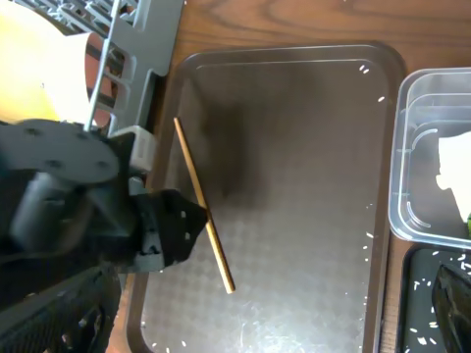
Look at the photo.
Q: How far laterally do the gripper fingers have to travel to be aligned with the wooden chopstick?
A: Left: 5.9cm.
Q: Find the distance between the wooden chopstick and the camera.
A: ~37.6cm.
